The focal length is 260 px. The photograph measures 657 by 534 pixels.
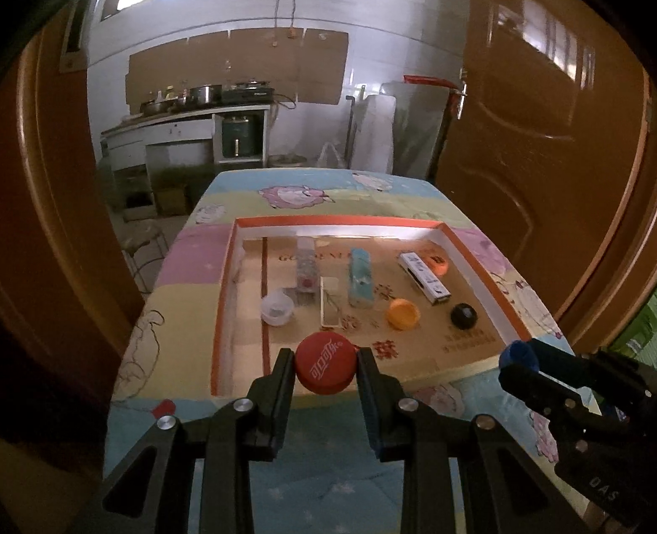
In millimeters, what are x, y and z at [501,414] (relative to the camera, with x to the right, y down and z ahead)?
(159, 130, 168)

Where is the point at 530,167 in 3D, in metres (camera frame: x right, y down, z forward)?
(0.585, -0.306, 0.539)

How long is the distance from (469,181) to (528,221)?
352mm

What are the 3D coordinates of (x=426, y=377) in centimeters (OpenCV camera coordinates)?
(7.3, 8.1, 17.0)

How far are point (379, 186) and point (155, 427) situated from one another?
1.853 feet

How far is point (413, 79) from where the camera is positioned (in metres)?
1.273

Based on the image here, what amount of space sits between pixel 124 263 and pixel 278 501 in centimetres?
25.2

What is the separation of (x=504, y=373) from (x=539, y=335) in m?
0.225

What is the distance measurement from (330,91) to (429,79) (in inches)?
32.15

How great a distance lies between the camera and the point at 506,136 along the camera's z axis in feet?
2.032

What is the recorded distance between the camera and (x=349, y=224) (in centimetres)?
34.4

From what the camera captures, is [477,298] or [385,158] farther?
[385,158]

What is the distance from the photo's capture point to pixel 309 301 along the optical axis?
253mm

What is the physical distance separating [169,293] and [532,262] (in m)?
0.812

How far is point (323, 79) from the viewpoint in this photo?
163.0 centimetres

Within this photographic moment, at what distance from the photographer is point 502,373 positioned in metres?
0.116

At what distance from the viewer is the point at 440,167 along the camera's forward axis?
108.5cm

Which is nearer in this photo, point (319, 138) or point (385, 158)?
point (385, 158)

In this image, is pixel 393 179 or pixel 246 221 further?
pixel 393 179

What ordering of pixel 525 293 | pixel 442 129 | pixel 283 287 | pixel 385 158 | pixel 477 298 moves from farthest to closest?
pixel 385 158 > pixel 442 129 > pixel 525 293 > pixel 477 298 > pixel 283 287

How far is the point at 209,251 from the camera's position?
0.303 m

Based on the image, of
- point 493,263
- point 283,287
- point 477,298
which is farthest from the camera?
point 493,263

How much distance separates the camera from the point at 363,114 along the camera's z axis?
1302 mm
